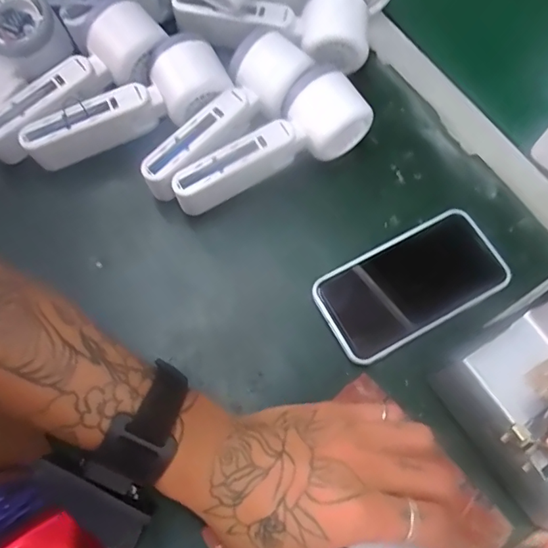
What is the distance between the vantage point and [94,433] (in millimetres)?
260

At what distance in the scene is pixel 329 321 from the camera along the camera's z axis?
380 millimetres

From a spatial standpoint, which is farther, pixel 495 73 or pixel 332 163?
pixel 495 73

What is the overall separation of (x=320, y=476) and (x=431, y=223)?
0.770 ft

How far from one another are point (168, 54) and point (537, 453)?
37.6cm

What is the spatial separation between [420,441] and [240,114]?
272 mm

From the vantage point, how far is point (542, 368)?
0.972 feet

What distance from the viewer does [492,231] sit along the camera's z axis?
415mm

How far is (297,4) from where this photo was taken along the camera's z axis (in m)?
0.437

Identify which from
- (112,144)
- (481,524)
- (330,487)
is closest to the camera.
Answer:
(330,487)

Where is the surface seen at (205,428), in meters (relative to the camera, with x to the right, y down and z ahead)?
(-0.039, 0.087, 0.285)

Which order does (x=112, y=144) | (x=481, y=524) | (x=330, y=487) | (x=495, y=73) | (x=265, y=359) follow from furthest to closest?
1. (x=495, y=73)
2. (x=112, y=144)
3. (x=265, y=359)
4. (x=481, y=524)
5. (x=330, y=487)

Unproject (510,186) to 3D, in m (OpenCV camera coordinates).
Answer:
(0.201, -0.074, 0.427)

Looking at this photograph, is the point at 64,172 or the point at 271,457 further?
the point at 64,172

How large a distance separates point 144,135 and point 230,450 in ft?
0.889

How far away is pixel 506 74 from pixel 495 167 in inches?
5.30

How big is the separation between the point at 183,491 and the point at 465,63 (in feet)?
1.539

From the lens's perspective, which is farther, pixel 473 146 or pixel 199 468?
pixel 473 146

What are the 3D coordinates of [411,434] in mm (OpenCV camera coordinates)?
(78, 92, 288)

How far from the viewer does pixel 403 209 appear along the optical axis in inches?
16.36

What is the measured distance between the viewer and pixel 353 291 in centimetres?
38.8

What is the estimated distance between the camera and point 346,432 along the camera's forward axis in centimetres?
28.5

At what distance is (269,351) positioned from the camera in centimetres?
37.5
